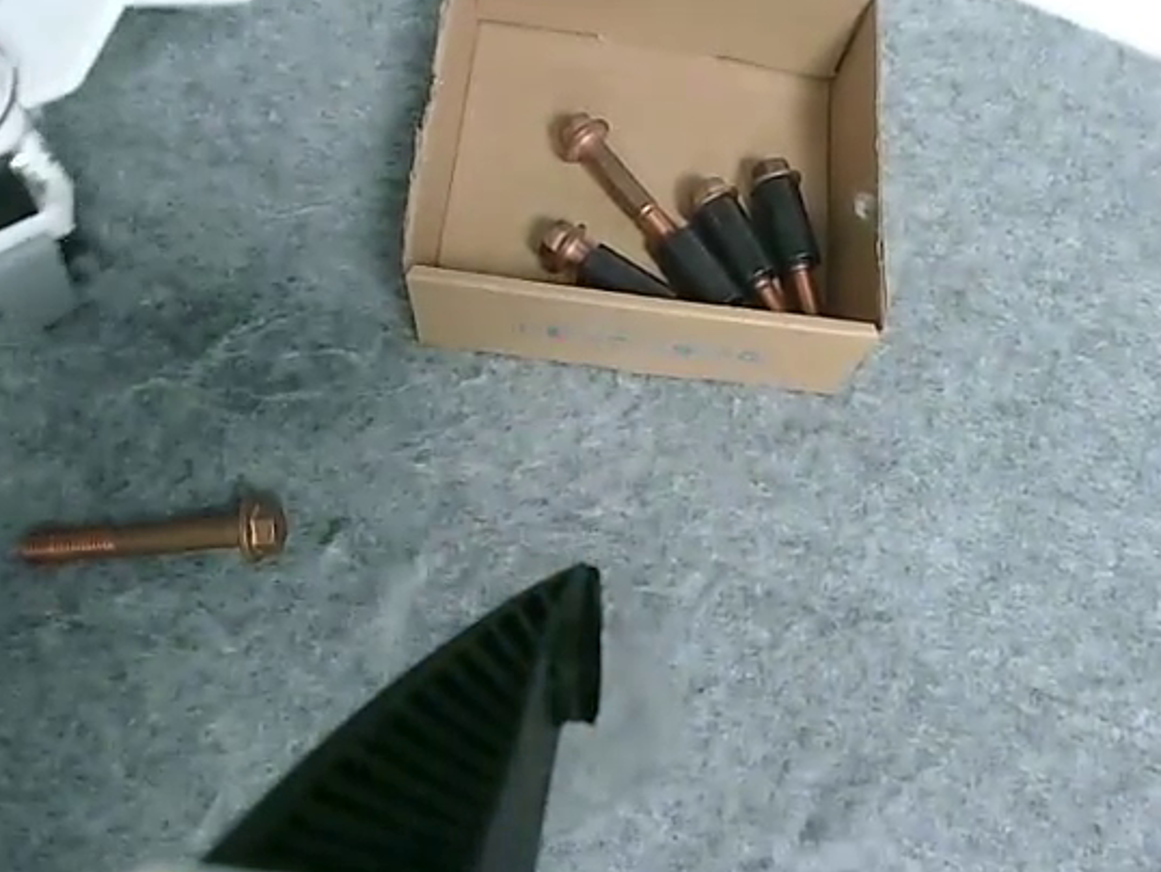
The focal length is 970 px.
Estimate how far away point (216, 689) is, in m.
0.287
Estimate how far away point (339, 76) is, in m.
0.372
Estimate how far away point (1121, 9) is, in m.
0.438
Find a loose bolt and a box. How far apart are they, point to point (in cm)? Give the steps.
Loose bolt: at (154, 534), depth ~ 29.5 cm
Box: at (631, 337), depth ~ 32.1 cm
Difference across the image ~ 15.5 cm
Depth difference = 32.1 - 29.5 = 2.6 cm
Straight-line distance = sqrt(difference across the image**2 + depth difference**2) = sqrt(15.5**2 + 2.6**2) = 15.7 cm
